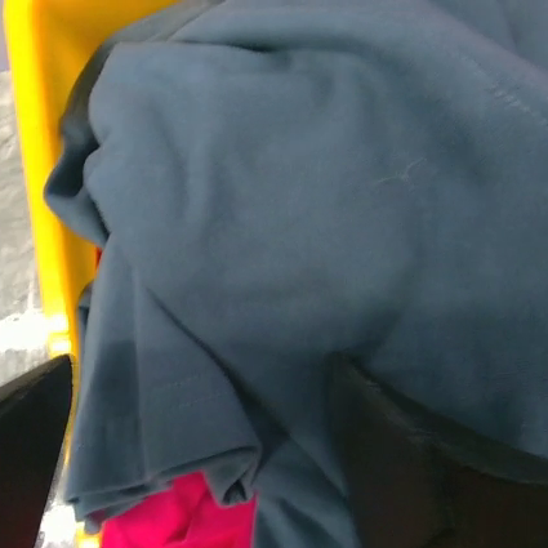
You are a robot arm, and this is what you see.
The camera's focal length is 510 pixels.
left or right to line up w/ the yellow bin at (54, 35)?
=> left
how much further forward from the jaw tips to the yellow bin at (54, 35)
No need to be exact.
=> about 13cm
